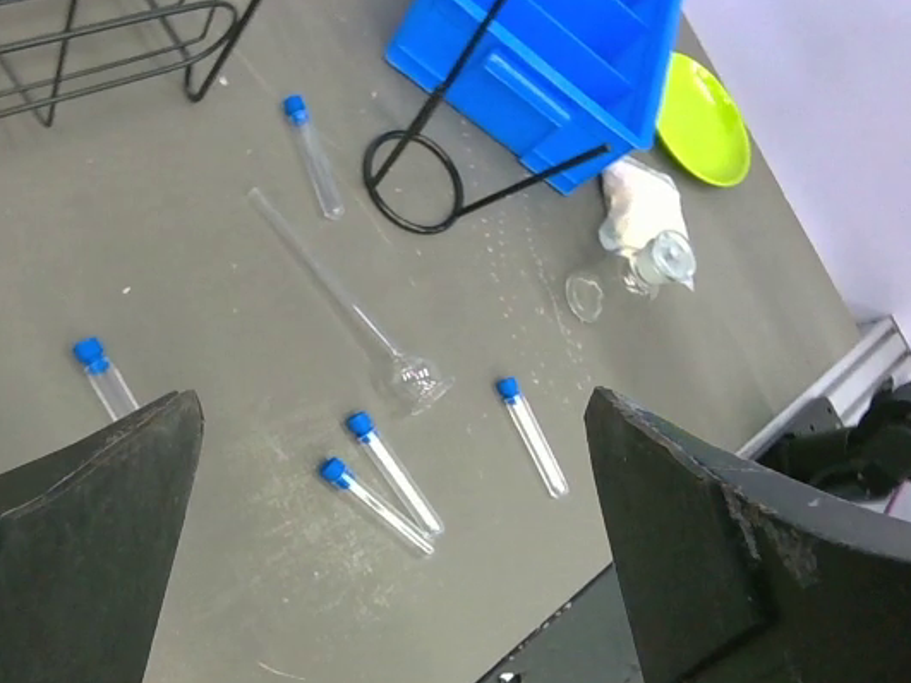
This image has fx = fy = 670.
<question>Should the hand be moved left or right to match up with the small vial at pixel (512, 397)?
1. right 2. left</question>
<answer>1</answer>
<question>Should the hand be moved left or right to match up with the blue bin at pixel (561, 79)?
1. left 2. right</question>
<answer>2</answer>
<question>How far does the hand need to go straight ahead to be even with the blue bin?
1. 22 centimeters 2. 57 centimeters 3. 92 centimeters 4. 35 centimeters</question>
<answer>4</answer>
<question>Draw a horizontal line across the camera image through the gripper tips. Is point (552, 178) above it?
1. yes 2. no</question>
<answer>1</answer>
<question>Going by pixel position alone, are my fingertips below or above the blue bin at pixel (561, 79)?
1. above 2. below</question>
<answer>2</answer>
